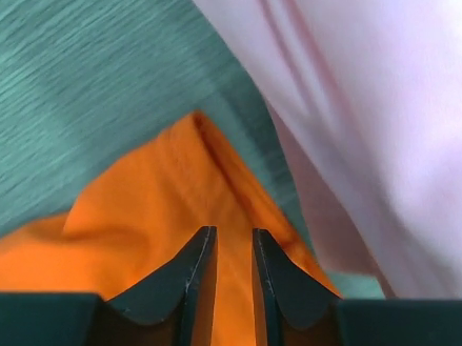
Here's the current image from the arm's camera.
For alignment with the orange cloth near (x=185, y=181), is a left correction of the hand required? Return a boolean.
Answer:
true
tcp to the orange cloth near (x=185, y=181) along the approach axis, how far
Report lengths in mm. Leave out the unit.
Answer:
25
